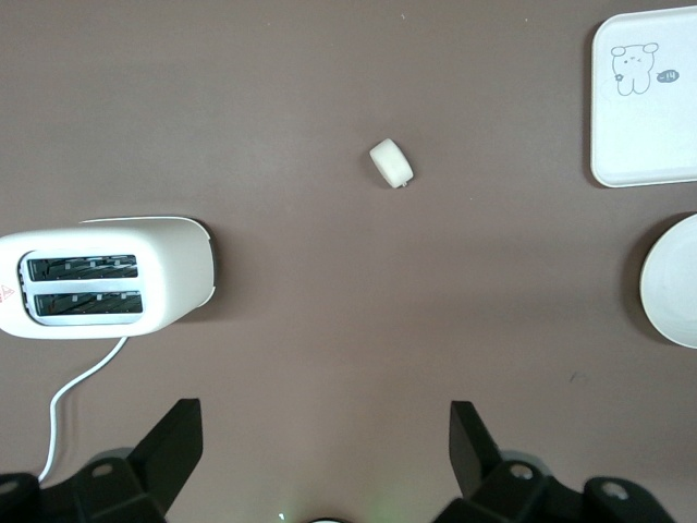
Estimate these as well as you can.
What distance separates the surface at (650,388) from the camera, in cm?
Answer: 63.7 centimeters.
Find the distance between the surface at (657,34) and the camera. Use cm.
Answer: 54.8 centimeters.
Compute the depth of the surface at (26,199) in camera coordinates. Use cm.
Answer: 62.1 centimeters.
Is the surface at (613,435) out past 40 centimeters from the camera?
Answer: Yes.
